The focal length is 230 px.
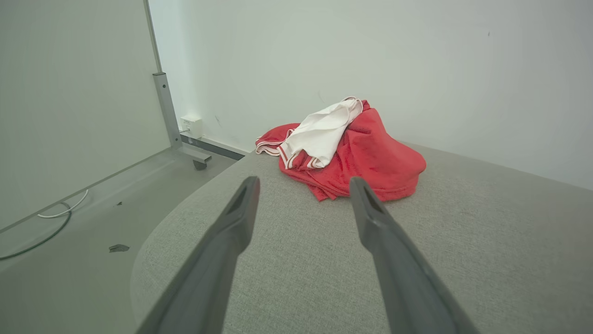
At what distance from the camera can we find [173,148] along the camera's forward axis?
1.014m

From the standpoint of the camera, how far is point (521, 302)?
0.695 ft

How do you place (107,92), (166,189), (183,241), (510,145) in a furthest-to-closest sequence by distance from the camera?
(166,189), (107,92), (510,145), (183,241)

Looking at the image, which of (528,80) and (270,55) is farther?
(270,55)

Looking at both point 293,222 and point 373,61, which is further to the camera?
point 373,61

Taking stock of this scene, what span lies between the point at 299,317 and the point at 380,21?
28.07 inches

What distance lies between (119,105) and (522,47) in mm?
1191

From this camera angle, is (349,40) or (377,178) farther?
(349,40)

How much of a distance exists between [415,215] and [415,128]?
472 millimetres

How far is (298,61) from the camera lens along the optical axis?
2.437 feet

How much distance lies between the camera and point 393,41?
0.604m

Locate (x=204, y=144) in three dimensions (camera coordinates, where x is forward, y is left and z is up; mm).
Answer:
(1116, 466, 160)

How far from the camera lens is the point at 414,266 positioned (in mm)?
64

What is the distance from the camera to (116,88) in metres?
0.745

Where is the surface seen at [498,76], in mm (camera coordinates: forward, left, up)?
(538, -504, 252)

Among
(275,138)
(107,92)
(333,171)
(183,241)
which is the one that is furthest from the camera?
(107,92)

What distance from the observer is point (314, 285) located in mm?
235

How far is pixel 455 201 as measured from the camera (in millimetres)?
323

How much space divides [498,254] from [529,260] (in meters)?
0.035

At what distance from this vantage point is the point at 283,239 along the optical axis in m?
0.278

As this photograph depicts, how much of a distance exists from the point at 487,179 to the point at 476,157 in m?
0.330

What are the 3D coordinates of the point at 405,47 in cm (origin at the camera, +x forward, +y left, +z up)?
(59.8, -29.5, 35.2)

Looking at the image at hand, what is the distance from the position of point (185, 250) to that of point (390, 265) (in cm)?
26.1
